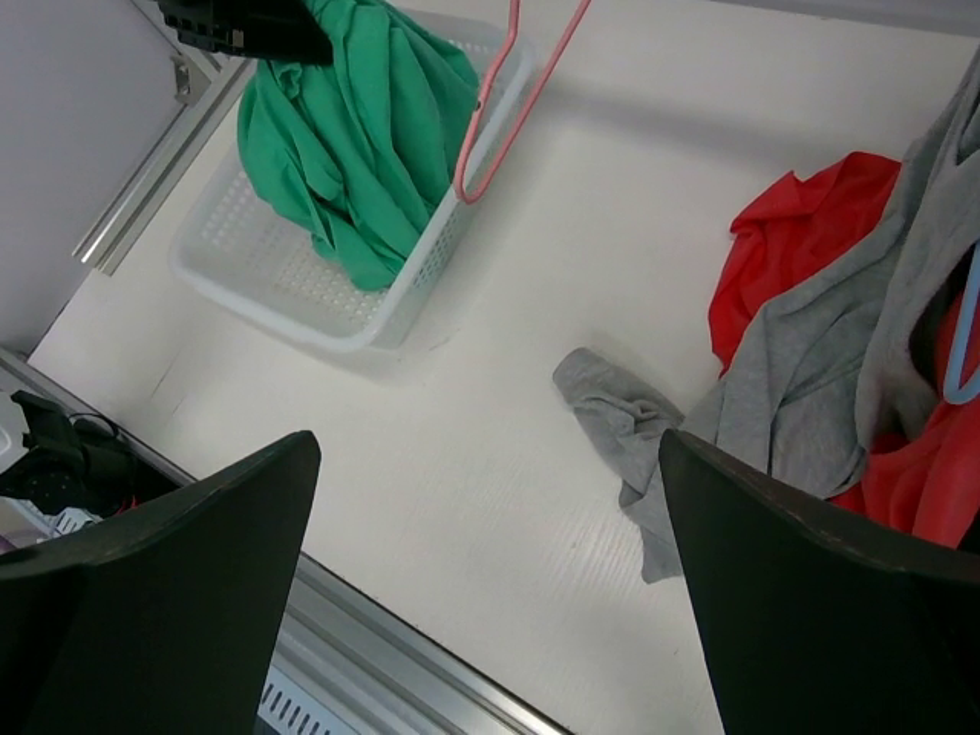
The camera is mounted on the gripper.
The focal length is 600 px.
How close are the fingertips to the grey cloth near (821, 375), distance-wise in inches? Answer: roughly 14.5 inches
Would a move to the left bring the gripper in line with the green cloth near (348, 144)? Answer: yes
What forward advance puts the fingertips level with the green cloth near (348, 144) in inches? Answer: roughly 14.5 inches
